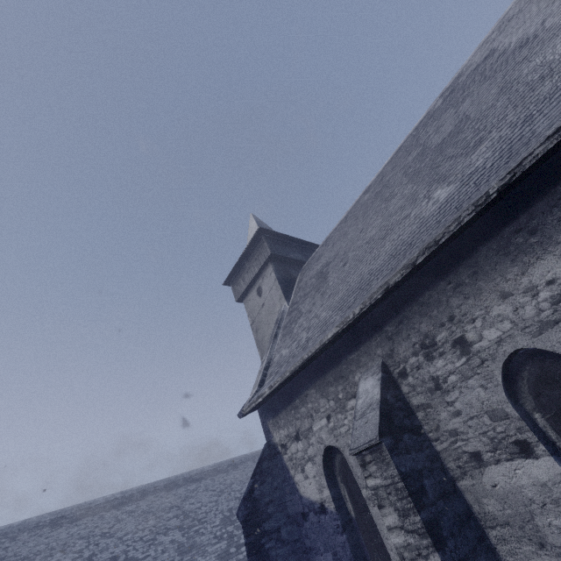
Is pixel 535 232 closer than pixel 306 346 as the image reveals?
Yes

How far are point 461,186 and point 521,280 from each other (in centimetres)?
207

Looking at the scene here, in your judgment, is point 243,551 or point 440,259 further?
point 243,551

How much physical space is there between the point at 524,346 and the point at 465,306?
35.6 inches

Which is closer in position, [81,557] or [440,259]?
[440,259]

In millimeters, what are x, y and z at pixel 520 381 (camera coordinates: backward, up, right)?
(-4195, -1514, 3586)

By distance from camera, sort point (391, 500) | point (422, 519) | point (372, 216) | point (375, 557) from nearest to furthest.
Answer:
point (422, 519), point (391, 500), point (375, 557), point (372, 216)

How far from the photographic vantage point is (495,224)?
4.36m

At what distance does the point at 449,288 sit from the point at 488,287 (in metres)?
0.56

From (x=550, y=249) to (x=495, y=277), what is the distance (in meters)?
0.72

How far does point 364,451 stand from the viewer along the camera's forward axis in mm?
4410

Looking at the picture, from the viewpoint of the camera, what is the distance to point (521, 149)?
4.17 m

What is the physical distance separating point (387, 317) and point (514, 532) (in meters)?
3.39

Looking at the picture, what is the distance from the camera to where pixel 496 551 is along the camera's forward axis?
3.89m

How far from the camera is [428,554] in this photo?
3496mm

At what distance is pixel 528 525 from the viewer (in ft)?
12.1

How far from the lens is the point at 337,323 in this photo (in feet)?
19.9

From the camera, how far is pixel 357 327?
6.19 m

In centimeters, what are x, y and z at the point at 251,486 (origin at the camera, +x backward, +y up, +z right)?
(-739, -542, -77)

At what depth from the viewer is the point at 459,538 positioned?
3.73m

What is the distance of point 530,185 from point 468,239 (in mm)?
1046

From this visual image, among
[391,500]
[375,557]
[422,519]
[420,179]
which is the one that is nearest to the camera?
[422,519]

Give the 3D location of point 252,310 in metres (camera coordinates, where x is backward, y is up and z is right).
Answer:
(-14.48, -1.56, -1.43)
